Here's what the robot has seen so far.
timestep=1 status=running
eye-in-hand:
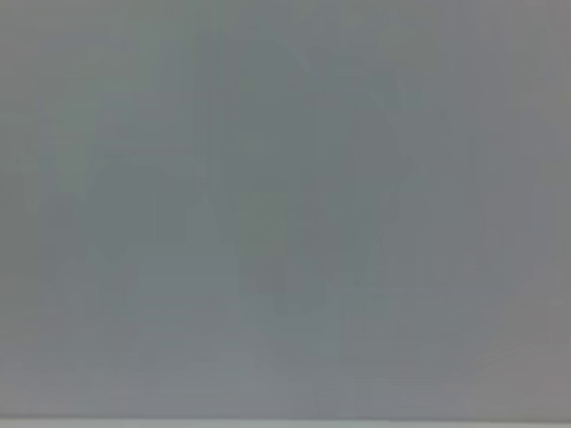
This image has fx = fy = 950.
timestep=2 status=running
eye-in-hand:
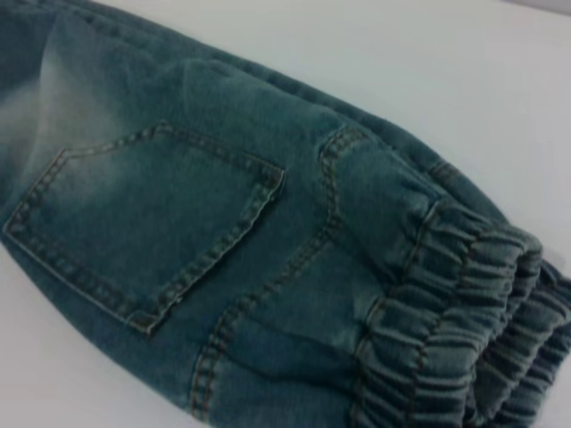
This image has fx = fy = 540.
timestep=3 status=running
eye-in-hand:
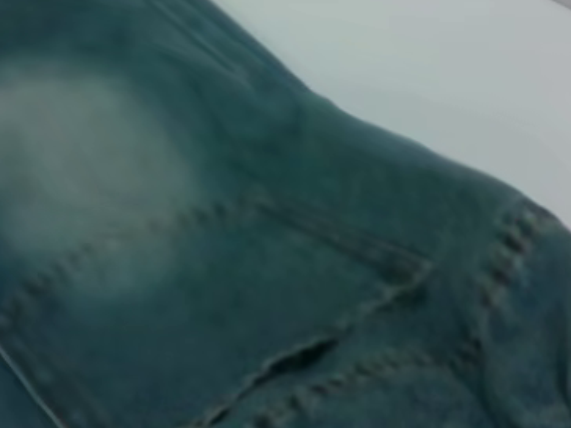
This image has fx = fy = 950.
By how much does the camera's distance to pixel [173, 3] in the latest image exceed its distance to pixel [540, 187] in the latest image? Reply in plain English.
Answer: 7.1 centimetres, approximately.
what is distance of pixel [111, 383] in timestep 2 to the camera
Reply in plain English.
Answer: Estimated at 27.8 centimetres.
